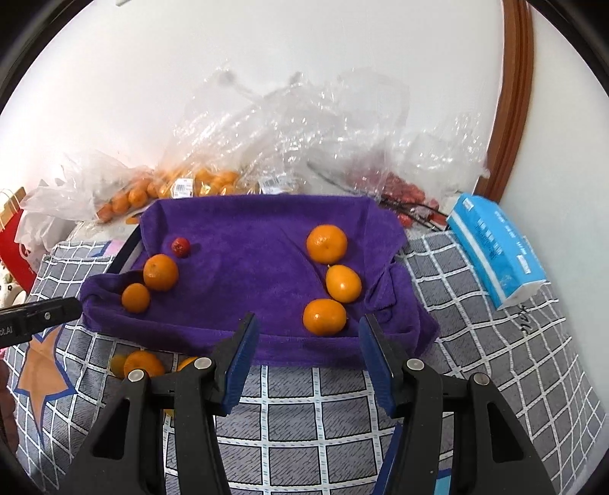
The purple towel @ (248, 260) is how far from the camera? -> About 10.2 in from the camera.
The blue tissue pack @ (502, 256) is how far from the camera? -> About 7.9 in from the camera.
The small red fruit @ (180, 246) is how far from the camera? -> About 9.8 in from the camera.
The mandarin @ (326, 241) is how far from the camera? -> About 9.4 in from the camera.
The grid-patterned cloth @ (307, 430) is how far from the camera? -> About 5.6 in from the camera.
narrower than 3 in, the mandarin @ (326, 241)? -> yes
